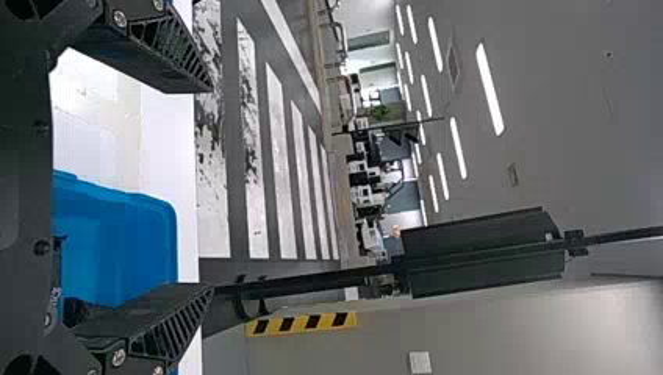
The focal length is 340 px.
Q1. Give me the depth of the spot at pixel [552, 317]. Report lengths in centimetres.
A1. 206 centimetres

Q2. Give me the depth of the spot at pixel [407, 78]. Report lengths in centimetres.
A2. 810 centimetres

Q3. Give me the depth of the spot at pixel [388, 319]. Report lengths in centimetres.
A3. 223 centimetres

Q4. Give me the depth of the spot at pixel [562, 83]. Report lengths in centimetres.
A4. 281 centimetres

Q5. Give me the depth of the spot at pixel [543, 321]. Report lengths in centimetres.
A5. 206 centimetres

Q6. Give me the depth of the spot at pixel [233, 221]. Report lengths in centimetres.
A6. 248 centimetres

